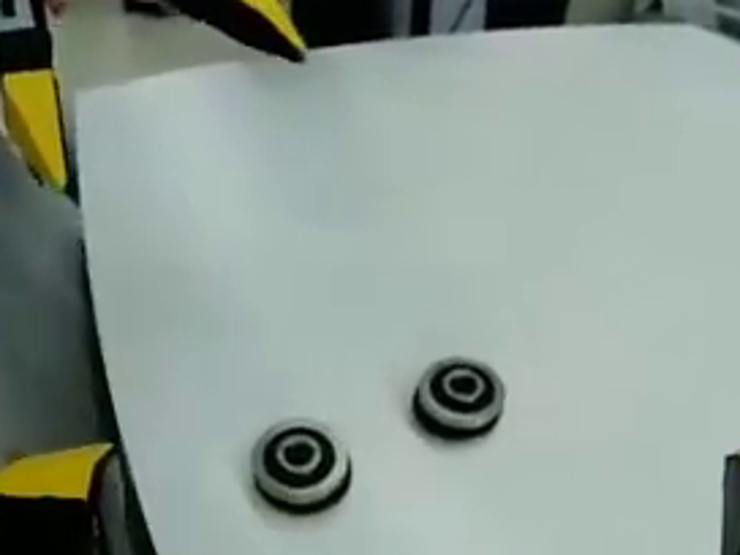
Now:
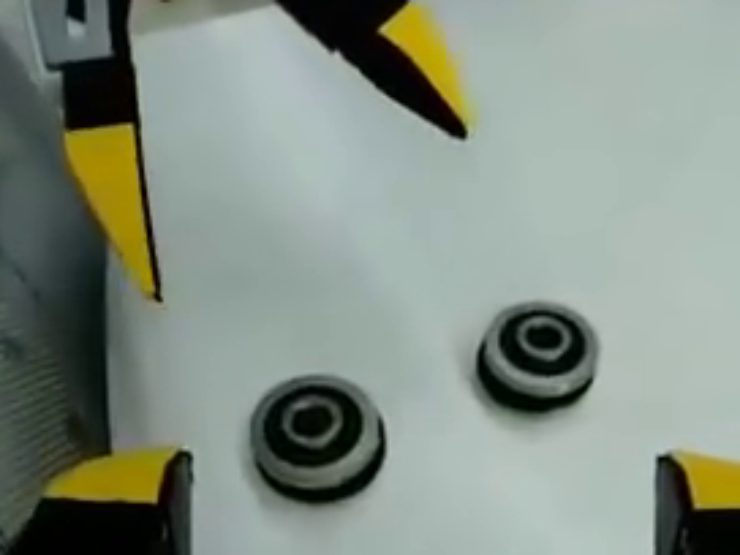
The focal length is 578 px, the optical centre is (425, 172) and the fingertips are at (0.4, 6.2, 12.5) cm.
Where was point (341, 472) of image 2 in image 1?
[321, 491]
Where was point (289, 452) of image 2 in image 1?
[283, 476]
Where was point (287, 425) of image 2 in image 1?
[280, 456]
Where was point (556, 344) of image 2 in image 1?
[473, 389]
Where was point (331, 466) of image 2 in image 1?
[313, 487]
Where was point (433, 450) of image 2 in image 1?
[385, 471]
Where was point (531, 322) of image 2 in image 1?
[454, 373]
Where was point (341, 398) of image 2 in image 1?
[318, 437]
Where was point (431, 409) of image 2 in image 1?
[379, 441]
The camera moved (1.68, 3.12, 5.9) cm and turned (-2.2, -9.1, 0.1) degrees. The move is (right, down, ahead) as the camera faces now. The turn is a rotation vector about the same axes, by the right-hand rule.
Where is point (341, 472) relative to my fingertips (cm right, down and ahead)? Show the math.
In image 1: (321, 491)
Lens distortion: too large to triangulate
Estimated depth ≈ 15.4 cm
Right of the camera ≈ -2.5 cm
Down from the camera ≈ 8.9 cm
From the fingertips = (right, down, depth) − fingertips = (-2.5, 8.9, 15.4) − (0.4, 6.2, 12.5) = (-2.9, 2.7, 2.9) cm
Between the fingers? no
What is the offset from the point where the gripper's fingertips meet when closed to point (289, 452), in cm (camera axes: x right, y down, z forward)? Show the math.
In image 1: (283, 476)
Lens distortion: too large to triangulate
Estimated depth ≈ 15.7 cm
Right of the camera ≈ -4.1 cm
Down from the camera ≈ 8.5 cm
From the fingertips = (right, down, depth) − fingertips = (-4.1, 8.5, 15.7) − (0.4, 6.2, 12.5) = (-4.5, 2.3, 3.2) cm
Between the fingers? no
